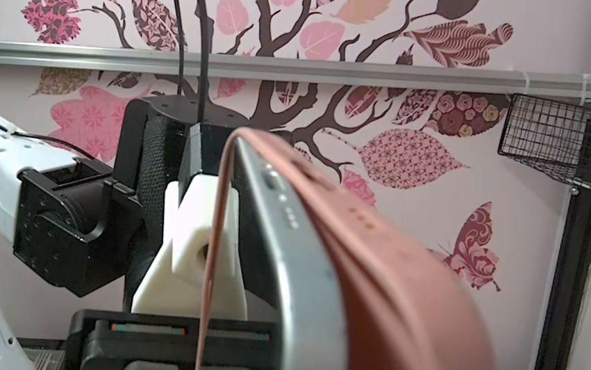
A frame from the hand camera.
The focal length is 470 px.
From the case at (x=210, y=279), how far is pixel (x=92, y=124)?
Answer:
578 mm
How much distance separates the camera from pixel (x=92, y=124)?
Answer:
650 mm
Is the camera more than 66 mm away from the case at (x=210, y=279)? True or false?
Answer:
true
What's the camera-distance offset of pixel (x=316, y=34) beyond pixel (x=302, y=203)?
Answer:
613 mm
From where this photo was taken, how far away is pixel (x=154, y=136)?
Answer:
236 mm
